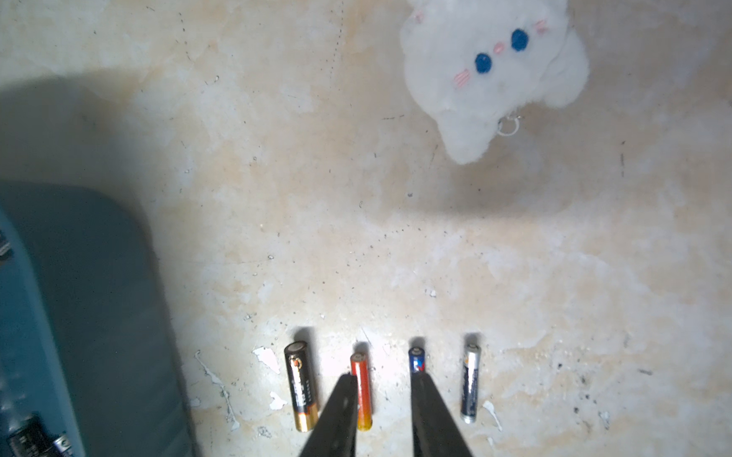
which is deeper the surface at (124, 345) or the surface at (36, 111)
Answer: surface at (36, 111)
If you measured from the camera, would the surface at (281, 13) or the surface at (96, 417) be closer?
Answer: surface at (96, 417)
does the surface at (368, 190) sit further than 10 inches away from the lens
(Y/N)
Answer: N
Estimate depth: the surface at (501, 22). Give it in inches. Number only.
Answer: 4.3
Depth estimate for the surface at (91, 430), please. Give it in inches. Number only.
Answer: 5.0
What's the distance between the surface at (124, 345) and the surface at (368, 190)? Give it in inches. Number only.
Answer: 5.9
